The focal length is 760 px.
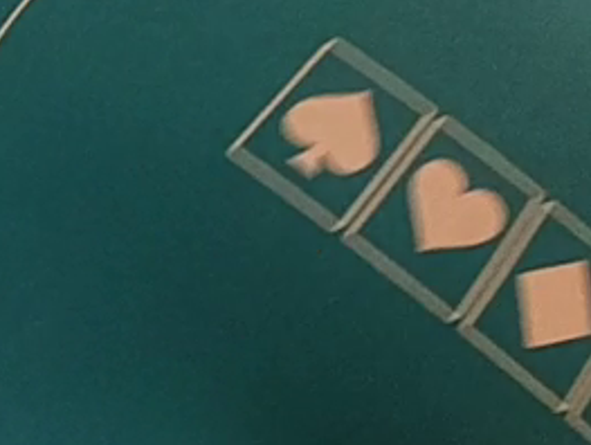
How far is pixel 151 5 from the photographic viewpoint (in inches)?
10.10

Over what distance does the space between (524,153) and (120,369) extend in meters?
0.15

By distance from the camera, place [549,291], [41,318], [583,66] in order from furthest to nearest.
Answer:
[583,66], [549,291], [41,318]

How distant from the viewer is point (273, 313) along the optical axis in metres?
0.22

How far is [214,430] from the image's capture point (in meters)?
0.21

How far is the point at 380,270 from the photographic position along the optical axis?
232 millimetres

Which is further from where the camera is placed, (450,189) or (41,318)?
(450,189)

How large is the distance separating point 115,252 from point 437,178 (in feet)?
0.34

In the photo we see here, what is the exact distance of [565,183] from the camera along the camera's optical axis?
0.25 meters

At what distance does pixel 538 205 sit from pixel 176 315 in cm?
12.3

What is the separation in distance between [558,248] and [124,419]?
14.8cm

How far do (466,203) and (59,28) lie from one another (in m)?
0.15

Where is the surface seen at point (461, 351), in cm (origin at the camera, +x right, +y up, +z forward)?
(5.1, -3.8, 22.7)

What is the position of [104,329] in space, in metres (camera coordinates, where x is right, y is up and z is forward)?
(-0.056, -0.031, 0.217)

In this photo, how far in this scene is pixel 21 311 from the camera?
216 mm

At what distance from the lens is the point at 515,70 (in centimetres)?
26.4

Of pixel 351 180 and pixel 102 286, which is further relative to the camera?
pixel 351 180

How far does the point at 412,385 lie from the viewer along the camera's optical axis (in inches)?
8.71

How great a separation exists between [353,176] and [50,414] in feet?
0.39

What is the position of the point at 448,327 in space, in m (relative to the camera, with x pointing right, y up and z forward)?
(0.047, -0.031, 0.229)

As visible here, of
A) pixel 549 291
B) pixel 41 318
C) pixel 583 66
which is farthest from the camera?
pixel 583 66

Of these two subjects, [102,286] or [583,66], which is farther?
[583,66]

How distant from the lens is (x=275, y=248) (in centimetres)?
23.1
